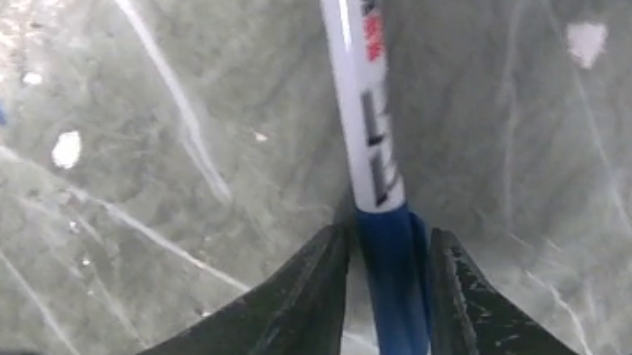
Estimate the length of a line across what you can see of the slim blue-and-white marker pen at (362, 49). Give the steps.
Actual size ≈ 1.0 cm
Edges: (330, 54), (384, 46)
Apparent size = √((384 - 330)² + (54 - 46)²) = 55 px
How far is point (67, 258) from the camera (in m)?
0.147
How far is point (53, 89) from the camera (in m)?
0.132
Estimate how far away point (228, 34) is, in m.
0.132
